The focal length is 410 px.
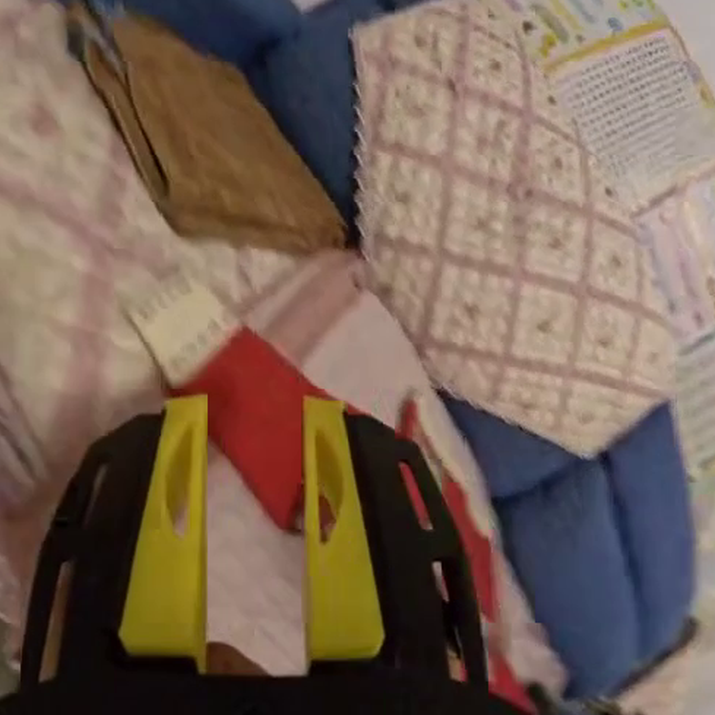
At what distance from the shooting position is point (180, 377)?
315mm

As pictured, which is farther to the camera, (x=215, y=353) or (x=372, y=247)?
(x=372, y=247)

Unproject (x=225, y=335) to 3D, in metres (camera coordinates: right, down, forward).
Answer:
(-0.129, -0.023, 0.393)

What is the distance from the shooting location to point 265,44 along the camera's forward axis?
0.782 metres

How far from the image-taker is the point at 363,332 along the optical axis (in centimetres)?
73.8

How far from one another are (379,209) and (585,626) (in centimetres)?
141.0

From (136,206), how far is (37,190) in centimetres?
11.1

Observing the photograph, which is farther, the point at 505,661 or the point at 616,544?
the point at 616,544

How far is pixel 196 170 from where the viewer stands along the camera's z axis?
44.8 cm

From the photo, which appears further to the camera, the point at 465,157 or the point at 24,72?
the point at 465,157

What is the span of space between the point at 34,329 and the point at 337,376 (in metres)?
0.403

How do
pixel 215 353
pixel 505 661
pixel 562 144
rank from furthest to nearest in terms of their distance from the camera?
pixel 562 144 → pixel 505 661 → pixel 215 353

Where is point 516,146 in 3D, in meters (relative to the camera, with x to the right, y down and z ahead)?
(0.387, -0.486, 0.883)

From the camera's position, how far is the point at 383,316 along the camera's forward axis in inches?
34.22

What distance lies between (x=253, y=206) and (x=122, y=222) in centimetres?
24.2

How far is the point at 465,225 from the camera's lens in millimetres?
884

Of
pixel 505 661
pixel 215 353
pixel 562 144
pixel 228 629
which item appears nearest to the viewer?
pixel 228 629

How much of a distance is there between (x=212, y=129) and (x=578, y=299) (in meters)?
0.847

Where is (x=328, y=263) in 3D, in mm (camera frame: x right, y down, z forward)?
(-49, -169, 738)

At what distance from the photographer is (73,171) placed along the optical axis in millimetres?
299

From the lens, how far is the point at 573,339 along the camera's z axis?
94.2cm

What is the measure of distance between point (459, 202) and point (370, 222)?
20.4cm

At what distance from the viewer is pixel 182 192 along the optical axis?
1.333 feet
